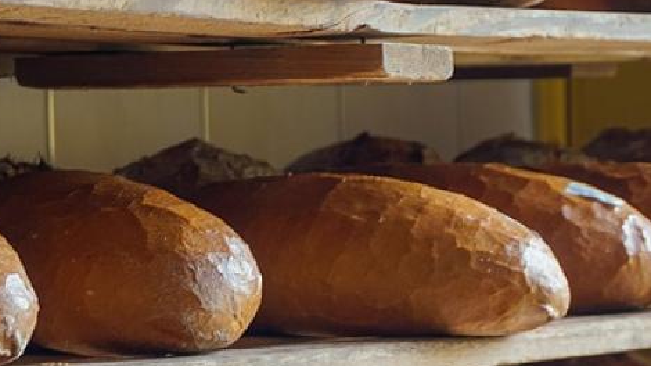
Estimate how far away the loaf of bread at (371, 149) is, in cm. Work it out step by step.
Endpoints: (290, 163), (439, 158)
Physical size: about 22.1 cm
Apparent size = sqrt((439 - 290)^2 + (163 - 158)^2) = 149 px
Focal length: about 2180 px
Depth = focal length * physical size / apparent size = 2180 * 22.1 / 149 = 323.3 cm
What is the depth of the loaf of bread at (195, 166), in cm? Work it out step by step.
Endpoints: (114, 171), (276, 172)
Physical size: about 21.7 cm
Apparent size = sqrt((276 - 114)^2 + (172 - 171)^2) = 162 px
Depth = focal length * physical size / apparent size = 2180 * 21.7 / 162 = 292.0 cm
